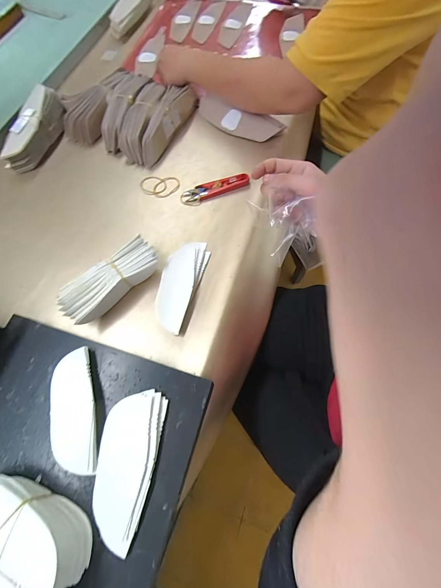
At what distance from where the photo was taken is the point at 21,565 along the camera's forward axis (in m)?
0.279

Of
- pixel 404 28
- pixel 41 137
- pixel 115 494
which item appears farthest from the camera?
pixel 41 137

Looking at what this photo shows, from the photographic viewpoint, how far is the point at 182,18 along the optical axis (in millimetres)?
692

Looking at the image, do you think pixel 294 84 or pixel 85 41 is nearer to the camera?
pixel 294 84

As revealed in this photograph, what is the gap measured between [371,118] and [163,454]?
0.682 m

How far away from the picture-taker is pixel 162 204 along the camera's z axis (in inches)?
19.72

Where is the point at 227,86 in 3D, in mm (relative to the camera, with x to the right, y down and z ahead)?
(12, -363, 492)

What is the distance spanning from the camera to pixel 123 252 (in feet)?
1.368

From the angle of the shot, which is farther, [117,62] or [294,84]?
[117,62]

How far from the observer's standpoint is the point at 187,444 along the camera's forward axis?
353 mm

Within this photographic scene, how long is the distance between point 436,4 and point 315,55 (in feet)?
0.505

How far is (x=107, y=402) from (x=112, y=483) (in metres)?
0.086

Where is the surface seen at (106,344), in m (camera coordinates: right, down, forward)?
(-0.165, 0.071, 0.422)

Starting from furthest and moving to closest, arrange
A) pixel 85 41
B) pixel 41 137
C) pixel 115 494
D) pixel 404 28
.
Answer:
pixel 85 41
pixel 41 137
pixel 404 28
pixel 115 494

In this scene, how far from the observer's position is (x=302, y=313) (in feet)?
1.619

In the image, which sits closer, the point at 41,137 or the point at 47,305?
the point at 47,305

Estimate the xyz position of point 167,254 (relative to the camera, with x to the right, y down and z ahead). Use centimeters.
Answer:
(-8.4, -6.4, 46.2)

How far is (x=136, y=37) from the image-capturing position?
2.173 feet

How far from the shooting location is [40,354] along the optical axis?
39.3cm

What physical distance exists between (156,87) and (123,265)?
0.380 m

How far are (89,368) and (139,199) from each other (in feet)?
0.974

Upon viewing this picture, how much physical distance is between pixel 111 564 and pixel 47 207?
0.499 m

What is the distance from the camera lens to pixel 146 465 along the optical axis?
0.335 meters
